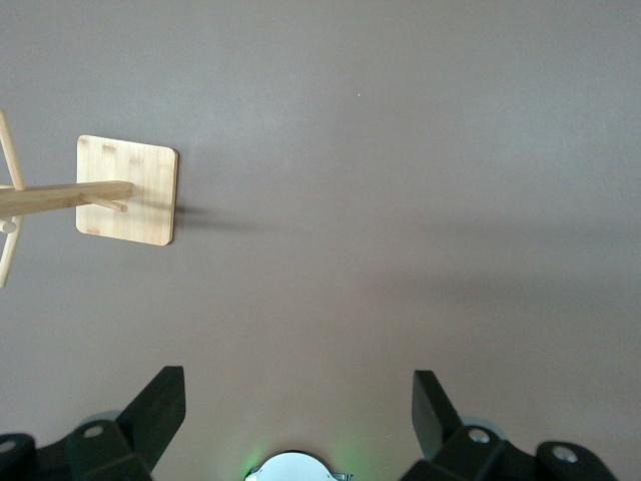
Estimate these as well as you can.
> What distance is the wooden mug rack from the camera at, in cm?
60.2 cm
